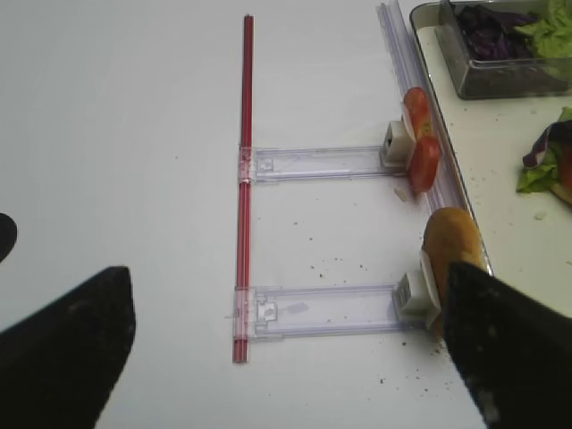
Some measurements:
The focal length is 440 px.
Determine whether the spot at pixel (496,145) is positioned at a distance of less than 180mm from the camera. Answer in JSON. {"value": false}
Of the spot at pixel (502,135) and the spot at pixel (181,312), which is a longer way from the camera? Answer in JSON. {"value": "spot at pixel (502,135)"}
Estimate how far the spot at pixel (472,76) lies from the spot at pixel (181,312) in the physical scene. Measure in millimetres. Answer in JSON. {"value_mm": 338}
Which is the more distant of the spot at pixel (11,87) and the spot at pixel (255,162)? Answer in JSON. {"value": "spot at pixel (11,87)"}
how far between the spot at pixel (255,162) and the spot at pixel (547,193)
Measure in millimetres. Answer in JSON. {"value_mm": 258}
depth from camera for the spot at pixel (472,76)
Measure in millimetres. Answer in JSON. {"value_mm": 421}
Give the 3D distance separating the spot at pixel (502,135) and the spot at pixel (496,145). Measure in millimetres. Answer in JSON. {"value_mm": 15}
